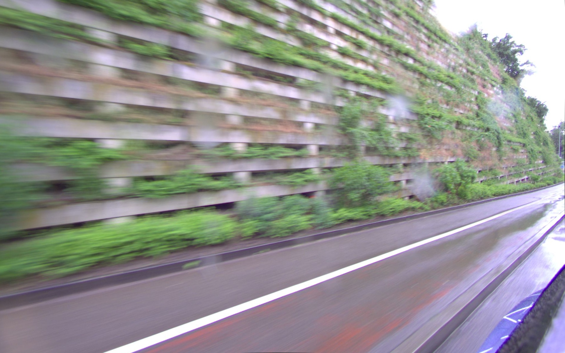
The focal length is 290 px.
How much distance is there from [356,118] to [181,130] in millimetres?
5567

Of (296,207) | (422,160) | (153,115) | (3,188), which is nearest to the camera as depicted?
(3,188)

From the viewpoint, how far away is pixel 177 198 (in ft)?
16.7

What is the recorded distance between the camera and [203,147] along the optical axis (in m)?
5.64

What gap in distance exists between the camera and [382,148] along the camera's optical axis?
939cm

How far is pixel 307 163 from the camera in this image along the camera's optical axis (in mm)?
7483

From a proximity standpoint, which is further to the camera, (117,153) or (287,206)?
(287,206)

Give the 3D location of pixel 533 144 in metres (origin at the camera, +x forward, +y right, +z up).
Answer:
(29.51, 25.77, 2.80)

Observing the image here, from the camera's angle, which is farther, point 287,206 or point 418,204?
point 418,204

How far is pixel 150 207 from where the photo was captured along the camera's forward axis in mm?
4812

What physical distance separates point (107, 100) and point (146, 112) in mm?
598

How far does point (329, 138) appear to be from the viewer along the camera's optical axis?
822 cm

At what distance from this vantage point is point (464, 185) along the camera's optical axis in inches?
495

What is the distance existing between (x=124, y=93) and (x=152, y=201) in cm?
180

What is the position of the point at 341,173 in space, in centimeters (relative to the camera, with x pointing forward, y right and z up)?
(719, 156, -1)

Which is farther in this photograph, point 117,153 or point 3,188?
point 117,153

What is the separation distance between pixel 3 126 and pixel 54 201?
3.43 feet

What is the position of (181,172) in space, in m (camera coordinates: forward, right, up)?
(5.20, -1.73, 0.01)

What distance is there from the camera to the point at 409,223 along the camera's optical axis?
24.7ft

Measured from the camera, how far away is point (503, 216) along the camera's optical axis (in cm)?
927

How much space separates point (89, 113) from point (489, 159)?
21.7 meters

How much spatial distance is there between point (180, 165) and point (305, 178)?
10.2ft

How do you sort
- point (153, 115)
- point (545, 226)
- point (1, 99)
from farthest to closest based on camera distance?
point (545, 226) → point (153, 115) → point (1, 99)
